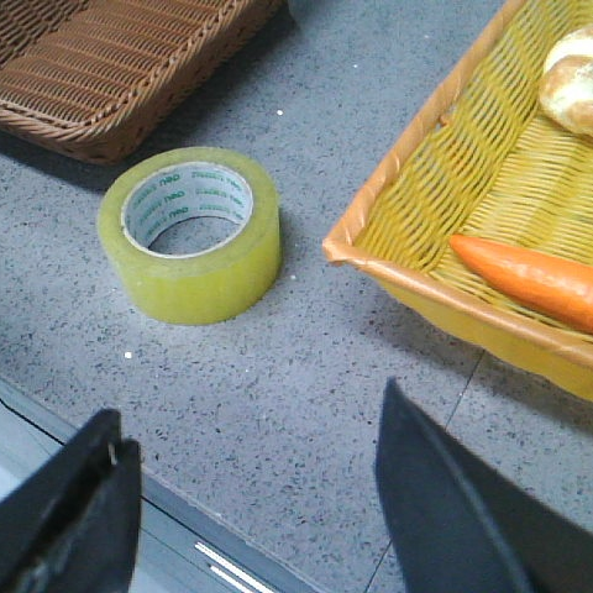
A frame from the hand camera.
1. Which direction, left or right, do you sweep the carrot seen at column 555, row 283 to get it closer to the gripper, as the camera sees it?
left
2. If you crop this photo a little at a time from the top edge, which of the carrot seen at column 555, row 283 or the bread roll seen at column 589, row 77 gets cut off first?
the bread roll
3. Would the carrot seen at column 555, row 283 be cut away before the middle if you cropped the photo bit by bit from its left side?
no
